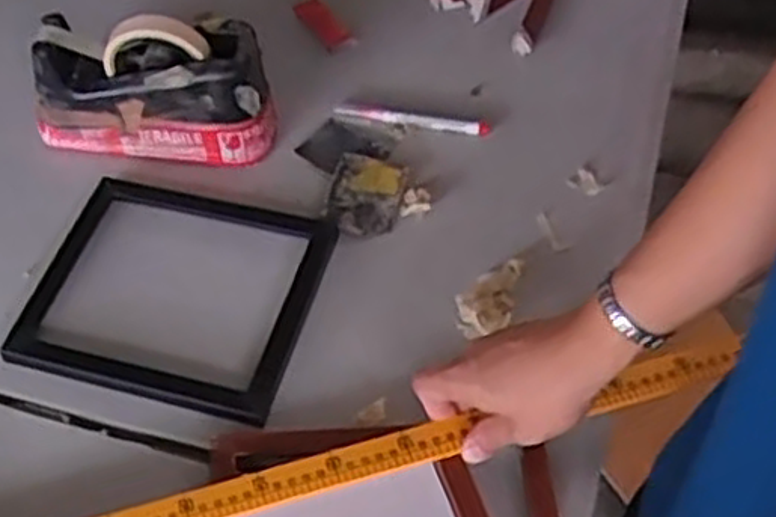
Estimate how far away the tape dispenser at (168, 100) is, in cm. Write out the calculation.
Edge pixels: (33, 82), (271, 96)
Real size ≈ 20.6 cm
Size in pixels = sqrt((271 - 33)^2 + (96 - 82)^2) = 238 px
Focal length ≈ 990 px
Depth = focal length * real size / size in pixels = 990 * 20.6 / 238 = 85.7 cm
